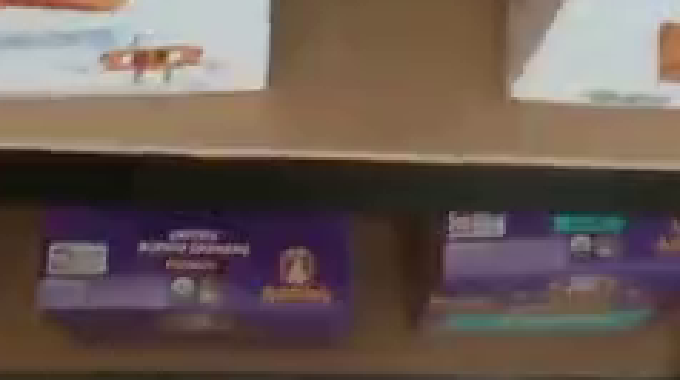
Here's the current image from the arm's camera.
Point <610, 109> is 0.0 cm above the shelf.
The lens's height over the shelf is 32.2 cm.
